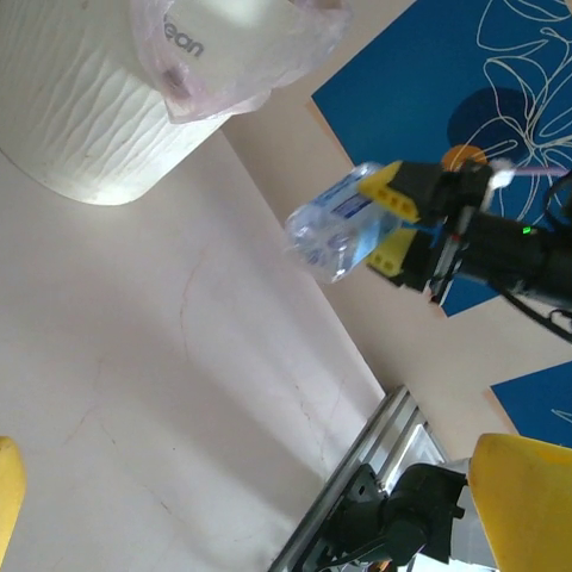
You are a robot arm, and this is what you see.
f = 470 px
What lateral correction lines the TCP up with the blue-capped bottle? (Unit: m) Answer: Right by 0.076 metres.
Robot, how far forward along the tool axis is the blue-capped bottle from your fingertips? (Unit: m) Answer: 0.293 metres.
